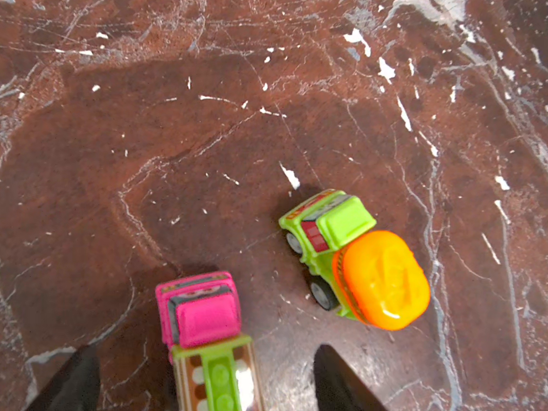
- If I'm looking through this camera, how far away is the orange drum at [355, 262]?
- around 4.8 inches
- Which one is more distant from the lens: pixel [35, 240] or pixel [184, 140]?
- pixel [184, 140]
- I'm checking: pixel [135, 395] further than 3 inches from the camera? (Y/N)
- Y
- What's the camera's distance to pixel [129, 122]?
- around 5.3 inches
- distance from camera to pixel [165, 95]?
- around 5.6 inches
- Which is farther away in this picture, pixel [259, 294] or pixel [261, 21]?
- pixel [261, 21]
